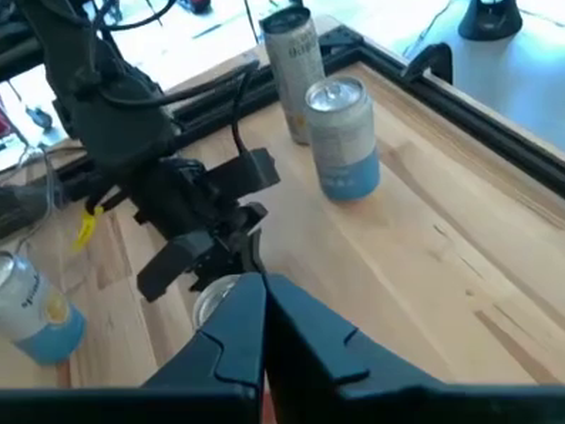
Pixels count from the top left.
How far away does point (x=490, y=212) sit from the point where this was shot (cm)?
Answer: Approx. 47 cm.
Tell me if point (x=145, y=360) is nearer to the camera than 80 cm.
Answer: Yes.
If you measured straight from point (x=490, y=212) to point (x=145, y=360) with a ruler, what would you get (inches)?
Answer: Approx. 14 in.
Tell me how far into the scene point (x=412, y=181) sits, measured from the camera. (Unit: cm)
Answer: Approx. 51 cm.
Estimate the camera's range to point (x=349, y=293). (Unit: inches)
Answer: Approx. 17 in.
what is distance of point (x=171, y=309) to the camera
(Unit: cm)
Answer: Approx. 47 cm.
